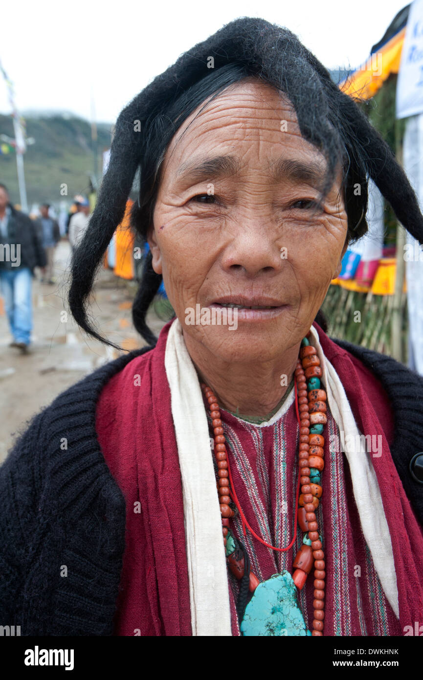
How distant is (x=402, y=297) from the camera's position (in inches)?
173

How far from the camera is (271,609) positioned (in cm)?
128

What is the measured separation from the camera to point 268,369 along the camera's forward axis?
1.45 metres

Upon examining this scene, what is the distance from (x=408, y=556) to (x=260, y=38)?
148 cm

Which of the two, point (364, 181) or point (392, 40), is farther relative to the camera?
point (392, 40)

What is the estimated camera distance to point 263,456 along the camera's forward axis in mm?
1490

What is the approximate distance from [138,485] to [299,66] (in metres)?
1.20

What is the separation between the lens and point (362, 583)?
1.35m

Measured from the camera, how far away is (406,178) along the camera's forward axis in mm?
1574

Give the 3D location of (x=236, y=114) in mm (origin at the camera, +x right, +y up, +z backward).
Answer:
(70, 624, -1292)

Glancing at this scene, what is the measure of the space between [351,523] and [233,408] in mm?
505

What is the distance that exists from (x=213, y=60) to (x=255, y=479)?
1.26m

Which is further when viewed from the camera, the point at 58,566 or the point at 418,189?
the point at 418,189

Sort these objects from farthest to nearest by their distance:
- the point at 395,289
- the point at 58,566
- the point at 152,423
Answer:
the point at 395,289, the point at 152,423, the point at 58,566

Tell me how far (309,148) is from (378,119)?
13.4 feet

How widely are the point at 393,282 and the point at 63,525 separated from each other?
4.03 metres

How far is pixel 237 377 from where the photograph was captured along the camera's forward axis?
1.45 metres

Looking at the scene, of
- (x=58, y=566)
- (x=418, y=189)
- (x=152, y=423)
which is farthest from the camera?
(x=418, y=189)

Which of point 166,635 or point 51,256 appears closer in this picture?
point 166,635

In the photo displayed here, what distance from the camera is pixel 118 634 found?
1.24 m

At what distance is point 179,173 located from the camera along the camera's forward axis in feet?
4.38

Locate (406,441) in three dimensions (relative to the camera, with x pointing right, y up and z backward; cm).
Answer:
(62, -32, -149)

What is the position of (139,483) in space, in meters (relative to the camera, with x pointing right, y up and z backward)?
(-0.20, -0.41, -1.32)
